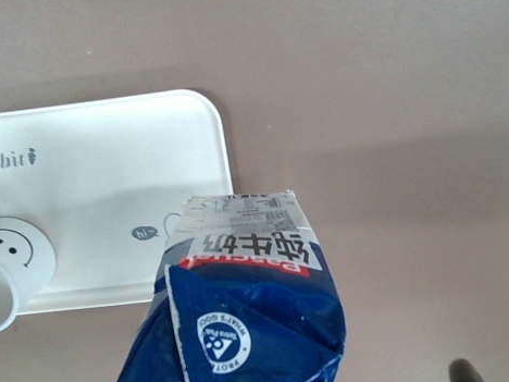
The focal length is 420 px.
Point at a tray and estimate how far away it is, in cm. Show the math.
Position in the image: (103, 174)
Endpoints: (69, 105), (94, 306)
Apparent size = sqrt((94 - 69)**2 + (306 - 105)**2) = 203 px
Real size ~ 22.4 cm
Depth = focal length * real size / apparent size = 420 * 22.4 / 203 = 46.3 cm
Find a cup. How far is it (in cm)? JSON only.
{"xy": [11, 268], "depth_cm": 37.6}
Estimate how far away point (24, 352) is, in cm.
52.8
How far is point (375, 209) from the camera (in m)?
0.449
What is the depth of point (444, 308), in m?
0.509
